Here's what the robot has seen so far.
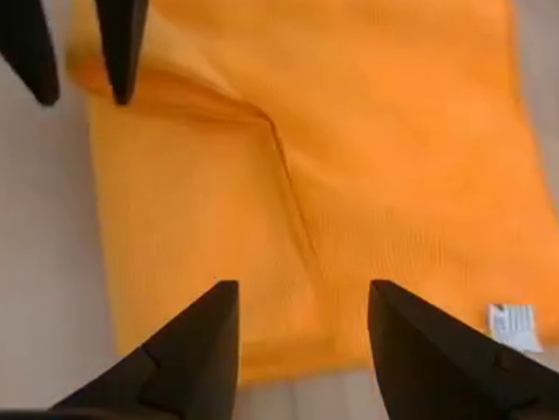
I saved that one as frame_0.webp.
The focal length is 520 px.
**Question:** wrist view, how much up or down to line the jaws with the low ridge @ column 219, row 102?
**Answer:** Just 19 millimeters up.

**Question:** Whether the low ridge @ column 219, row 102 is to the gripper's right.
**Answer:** No

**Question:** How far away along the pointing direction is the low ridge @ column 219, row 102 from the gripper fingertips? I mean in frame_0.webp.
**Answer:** It's 139 millimeters.

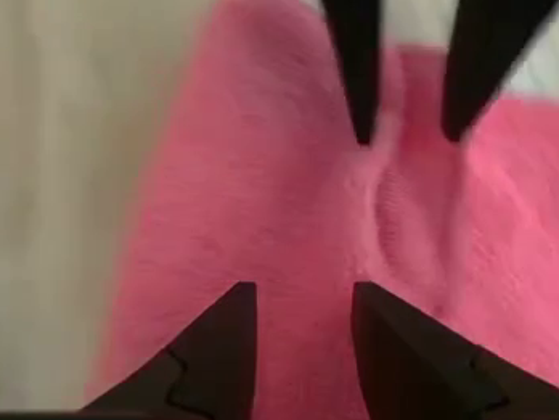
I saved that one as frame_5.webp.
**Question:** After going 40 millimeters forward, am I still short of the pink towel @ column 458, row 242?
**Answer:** Yes

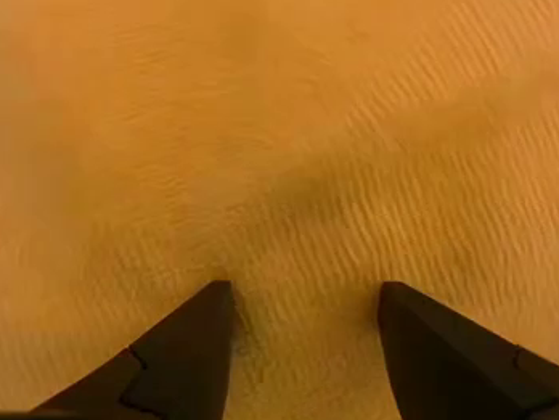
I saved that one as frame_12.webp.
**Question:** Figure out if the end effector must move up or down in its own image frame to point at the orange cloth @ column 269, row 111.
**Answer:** I'd say up.

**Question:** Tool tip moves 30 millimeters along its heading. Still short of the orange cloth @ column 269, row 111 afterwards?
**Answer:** No

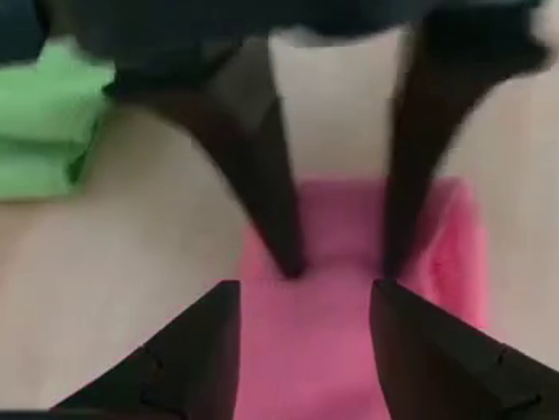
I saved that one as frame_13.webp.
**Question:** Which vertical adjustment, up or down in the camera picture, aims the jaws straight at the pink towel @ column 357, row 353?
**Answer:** In the picture, down.

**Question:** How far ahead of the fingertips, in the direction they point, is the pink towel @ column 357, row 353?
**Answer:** Around 46 millimeters forward.

